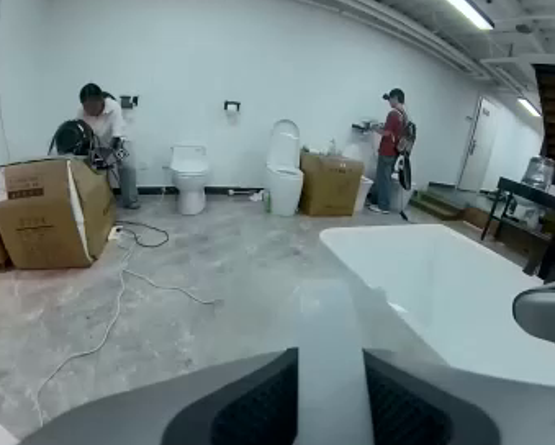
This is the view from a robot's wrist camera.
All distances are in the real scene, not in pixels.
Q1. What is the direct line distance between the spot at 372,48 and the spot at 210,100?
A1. Approximately 218.6 centimeters.

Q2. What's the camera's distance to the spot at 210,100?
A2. 258.5 centimeters from the camera.

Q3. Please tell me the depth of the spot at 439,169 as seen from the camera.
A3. About 383.1 centimeters from the camera.

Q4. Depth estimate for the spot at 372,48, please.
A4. Depth: 273.1 centimeters.

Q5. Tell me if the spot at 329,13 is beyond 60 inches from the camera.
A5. Yep.

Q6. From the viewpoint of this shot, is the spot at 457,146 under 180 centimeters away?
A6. Nope.

